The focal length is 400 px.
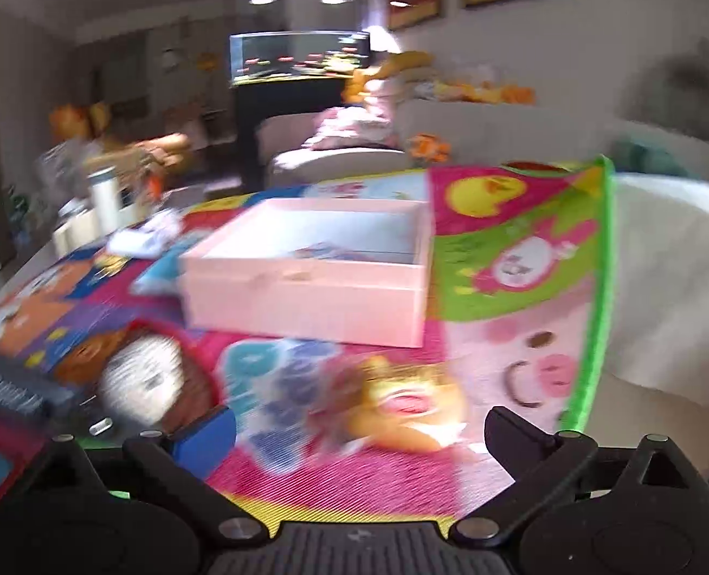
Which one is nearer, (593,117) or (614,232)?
(614,232)

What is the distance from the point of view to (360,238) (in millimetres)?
468

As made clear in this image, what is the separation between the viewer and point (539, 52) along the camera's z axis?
1262 millimetres

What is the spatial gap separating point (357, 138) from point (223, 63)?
10.549ft

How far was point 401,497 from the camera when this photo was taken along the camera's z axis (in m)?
0.182

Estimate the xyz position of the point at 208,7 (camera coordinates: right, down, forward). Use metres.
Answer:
(-1.692, -3.287, 3.646)

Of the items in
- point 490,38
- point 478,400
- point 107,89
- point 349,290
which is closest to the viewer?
point 478,400

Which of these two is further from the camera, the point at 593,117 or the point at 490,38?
the point at 490,38

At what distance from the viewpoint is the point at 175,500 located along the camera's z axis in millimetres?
60

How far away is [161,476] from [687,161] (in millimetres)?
1036

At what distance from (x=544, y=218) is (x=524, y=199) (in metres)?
0.120

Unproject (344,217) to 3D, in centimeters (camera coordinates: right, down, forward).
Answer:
(-1.2, -8.1, 46.1)

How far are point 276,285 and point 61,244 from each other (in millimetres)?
810

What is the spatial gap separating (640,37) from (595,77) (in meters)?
0.240

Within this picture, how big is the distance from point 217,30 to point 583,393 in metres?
5.059

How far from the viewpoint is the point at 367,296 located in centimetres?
28.8

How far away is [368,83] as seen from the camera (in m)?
2.191

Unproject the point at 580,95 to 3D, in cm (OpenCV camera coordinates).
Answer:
(78.4, -68.7, 113.8)

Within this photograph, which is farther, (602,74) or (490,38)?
(490,38)

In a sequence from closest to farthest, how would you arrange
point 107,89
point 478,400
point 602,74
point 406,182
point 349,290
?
1. point 478,400
2. point 349,290
3. point 406,182
4. point 602,74
5. point 107,89

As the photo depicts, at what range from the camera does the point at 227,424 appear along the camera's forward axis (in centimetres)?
11.9

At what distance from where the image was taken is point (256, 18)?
241.9 cm

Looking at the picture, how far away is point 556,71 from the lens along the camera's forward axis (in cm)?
121.4
